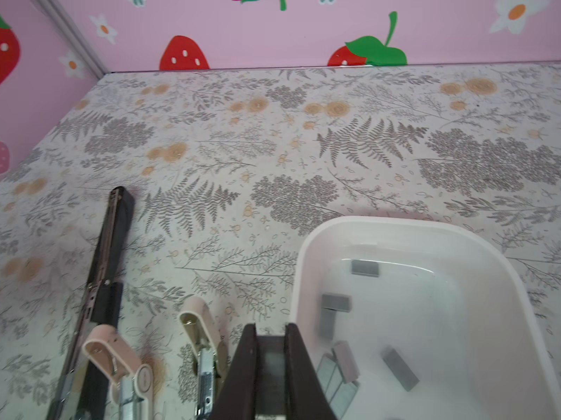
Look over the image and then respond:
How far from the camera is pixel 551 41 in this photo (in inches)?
14.97

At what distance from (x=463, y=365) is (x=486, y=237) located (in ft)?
0.414

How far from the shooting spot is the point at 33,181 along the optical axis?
17.25 inches

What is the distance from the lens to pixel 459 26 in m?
0.393

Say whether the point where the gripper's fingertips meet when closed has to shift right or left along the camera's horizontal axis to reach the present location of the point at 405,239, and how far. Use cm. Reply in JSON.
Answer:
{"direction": "right", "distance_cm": 12.3}

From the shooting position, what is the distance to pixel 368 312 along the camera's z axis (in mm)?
237

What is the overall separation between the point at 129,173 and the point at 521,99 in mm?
621

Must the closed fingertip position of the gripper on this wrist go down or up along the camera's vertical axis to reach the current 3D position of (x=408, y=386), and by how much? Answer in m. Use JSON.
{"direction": "down", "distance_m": 0.090}

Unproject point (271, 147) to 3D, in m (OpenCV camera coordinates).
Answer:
(-0.016, -0.096, 0.379)

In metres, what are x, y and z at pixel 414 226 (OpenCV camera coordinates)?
(0.117, 0.013, 0.212)

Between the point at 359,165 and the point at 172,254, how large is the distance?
0.923 feet

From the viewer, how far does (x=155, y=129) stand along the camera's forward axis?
457 millimetres

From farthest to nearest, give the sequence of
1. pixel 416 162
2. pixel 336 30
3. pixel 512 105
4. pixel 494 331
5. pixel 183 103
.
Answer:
1. pixel 183 103
2. pixel 336 30
3. pixel 512 105
4. pixel 416 162
5. pixel 494 331

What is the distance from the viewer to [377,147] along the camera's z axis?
1.134 ft

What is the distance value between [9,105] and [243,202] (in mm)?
611

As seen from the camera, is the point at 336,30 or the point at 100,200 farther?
the point at 336,30

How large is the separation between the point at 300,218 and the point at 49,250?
38.4cm

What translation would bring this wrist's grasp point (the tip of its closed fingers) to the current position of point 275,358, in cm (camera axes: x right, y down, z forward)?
(0.3, 0.1, -1.0)

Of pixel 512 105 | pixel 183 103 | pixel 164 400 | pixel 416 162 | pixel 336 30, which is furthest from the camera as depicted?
pixel 183 103

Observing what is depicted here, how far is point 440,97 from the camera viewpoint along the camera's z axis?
0.374 meters

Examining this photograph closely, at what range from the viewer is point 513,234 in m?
0.258

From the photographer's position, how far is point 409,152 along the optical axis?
0.331 meters

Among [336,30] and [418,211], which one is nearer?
[418,211]

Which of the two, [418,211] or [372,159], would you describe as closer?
[418,211]

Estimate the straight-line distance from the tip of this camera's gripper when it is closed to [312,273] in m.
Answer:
0.147

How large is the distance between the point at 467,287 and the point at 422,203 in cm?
10.2

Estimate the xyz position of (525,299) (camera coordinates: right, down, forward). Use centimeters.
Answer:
(16.9, 5.8, 17.1)
